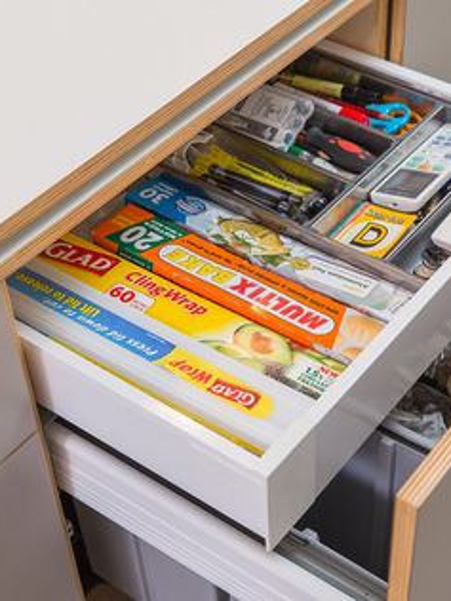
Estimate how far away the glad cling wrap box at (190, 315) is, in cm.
87.5
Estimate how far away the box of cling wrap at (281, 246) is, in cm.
94.5
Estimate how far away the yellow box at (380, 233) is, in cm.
97.5
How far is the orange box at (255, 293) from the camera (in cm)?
90.6
